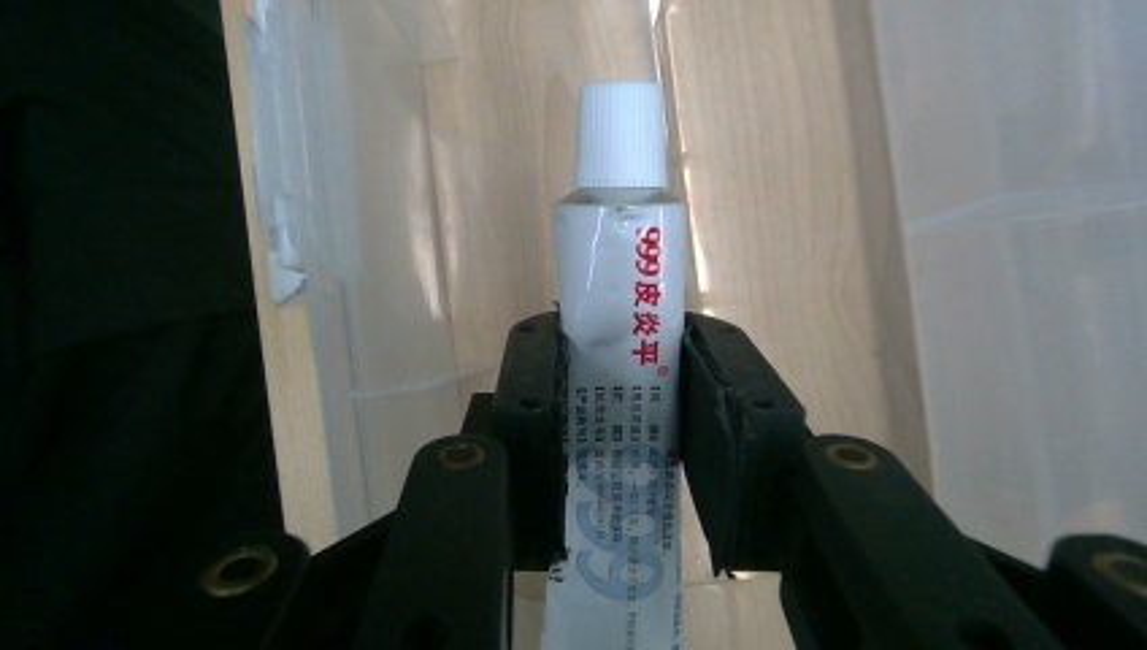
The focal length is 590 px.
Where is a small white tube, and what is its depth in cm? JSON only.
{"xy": [615, 583], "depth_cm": 9.6}
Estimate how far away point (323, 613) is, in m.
0.061
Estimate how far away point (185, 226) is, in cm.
22.8
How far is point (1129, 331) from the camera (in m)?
0.218
